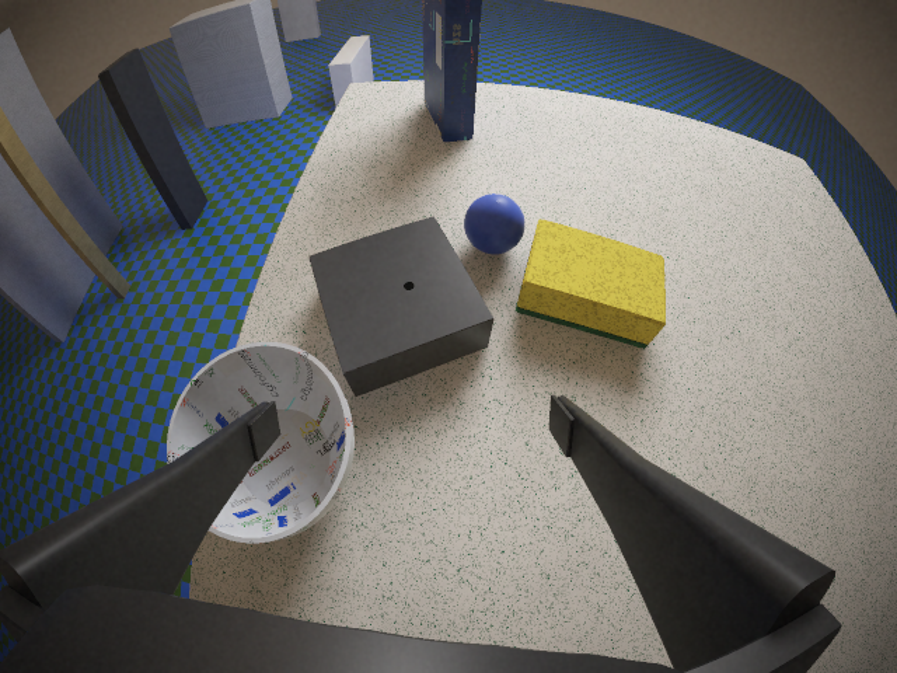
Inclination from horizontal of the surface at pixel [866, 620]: 0 deg
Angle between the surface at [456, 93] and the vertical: 0 deg
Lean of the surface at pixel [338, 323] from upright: 90 deg
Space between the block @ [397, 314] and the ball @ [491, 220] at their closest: 21 millimetres
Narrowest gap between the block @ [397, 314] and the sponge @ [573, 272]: 31 millimetres
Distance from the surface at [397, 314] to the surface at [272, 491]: 132 millimetres
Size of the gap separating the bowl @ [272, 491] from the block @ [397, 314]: 8 millimetres
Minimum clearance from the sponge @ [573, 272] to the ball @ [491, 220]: 8 millimetres
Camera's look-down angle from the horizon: 61 deg
